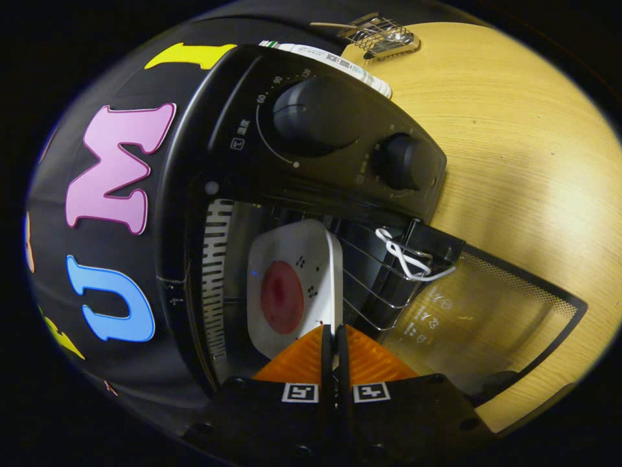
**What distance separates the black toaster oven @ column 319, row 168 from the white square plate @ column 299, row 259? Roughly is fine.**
11 centimetres

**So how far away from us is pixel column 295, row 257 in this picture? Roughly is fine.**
19 centimetres

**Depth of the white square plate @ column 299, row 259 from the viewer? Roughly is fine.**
18 centimetres

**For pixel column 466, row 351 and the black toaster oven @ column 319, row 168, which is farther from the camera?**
pixel column 466, row 351

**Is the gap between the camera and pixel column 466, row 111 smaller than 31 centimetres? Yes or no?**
yes

